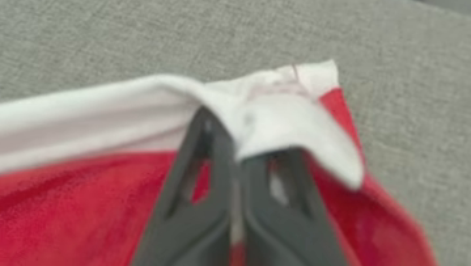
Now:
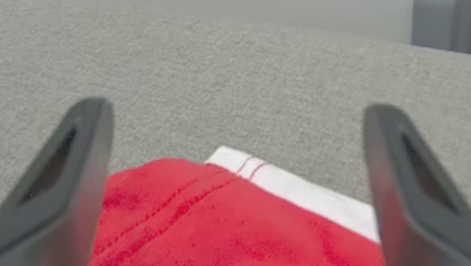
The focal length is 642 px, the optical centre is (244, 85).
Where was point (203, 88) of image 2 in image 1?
out of view
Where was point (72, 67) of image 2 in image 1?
out of view
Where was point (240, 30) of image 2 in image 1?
out of view
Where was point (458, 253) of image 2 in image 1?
on the gripper
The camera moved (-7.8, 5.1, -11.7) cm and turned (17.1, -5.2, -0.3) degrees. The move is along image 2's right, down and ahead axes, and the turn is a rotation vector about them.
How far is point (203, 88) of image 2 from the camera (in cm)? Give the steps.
Match in image 1: out of view, so can't triangulate
Depth by eye: about 31.3 cm
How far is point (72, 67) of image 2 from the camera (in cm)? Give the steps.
Match in image 1: out of view, so can't triangulate
Depth by eye: about 34.2 cm
